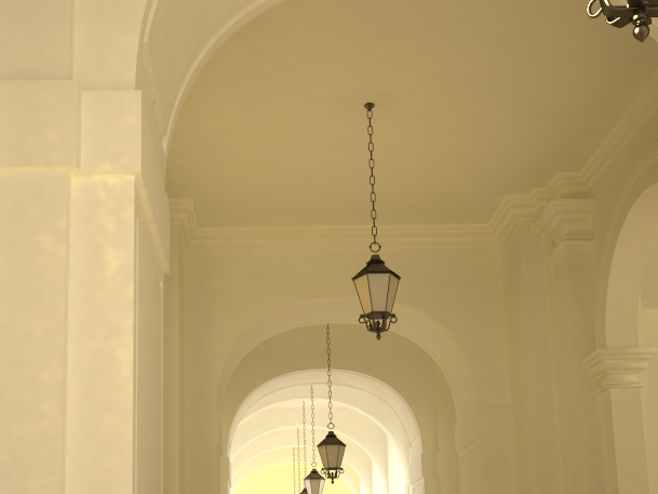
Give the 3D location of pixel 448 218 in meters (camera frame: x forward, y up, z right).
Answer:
(13.49, 0.36, 1.65)

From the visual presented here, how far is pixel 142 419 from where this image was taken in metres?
4.53

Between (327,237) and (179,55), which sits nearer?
(179,55)

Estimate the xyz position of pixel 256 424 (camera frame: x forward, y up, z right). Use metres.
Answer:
(26.16, -4.94, -2.02)

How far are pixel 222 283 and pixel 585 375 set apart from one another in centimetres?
506

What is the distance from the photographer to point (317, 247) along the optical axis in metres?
13.6

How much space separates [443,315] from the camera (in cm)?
1340

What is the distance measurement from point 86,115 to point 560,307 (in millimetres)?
8604

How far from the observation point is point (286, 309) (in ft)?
44.4

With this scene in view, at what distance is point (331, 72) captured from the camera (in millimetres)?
9780

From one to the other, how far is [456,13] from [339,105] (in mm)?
1843

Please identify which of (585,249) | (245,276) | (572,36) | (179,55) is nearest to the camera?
(179,55)

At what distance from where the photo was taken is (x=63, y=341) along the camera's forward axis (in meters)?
4.20

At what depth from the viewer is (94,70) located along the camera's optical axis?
4776 millimetres

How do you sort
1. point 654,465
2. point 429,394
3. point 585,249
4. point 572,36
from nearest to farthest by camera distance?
point 572,36 < point 654,465 < point 585,249 < point 429,394

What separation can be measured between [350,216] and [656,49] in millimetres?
4775

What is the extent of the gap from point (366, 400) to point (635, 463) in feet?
40.5

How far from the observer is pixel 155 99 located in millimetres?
5606

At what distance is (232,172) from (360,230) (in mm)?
2491

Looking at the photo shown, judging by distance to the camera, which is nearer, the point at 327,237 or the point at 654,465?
the point at 654,465

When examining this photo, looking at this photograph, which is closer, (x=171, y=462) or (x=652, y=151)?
(x=652, y=151)

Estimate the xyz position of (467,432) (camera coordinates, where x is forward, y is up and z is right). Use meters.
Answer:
(13.41, -2.64, 1.98)

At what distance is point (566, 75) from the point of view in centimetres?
1005
